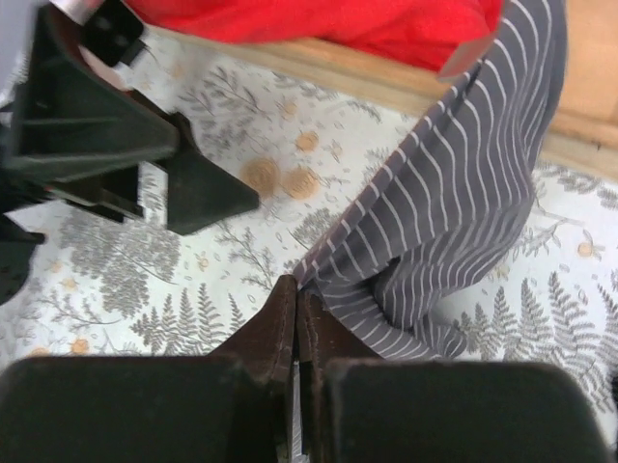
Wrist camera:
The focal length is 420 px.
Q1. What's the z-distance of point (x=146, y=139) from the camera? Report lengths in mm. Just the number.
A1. 200

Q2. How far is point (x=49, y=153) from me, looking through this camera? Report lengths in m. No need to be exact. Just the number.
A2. 0.21

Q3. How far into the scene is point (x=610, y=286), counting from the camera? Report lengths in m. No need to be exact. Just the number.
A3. 0.30

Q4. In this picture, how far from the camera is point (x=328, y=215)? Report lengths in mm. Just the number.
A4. 362

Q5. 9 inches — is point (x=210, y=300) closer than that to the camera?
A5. No.

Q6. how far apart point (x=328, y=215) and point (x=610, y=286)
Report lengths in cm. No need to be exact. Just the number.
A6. 21

